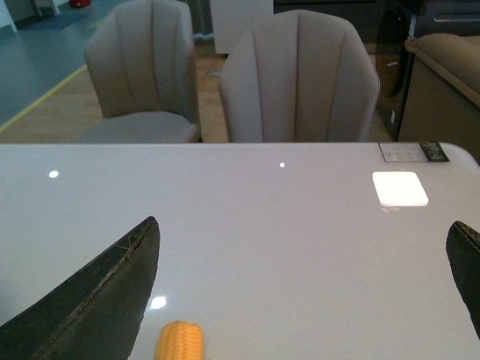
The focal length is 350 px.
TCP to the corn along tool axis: 5.6 inches
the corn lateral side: Left
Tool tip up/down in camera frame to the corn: Down
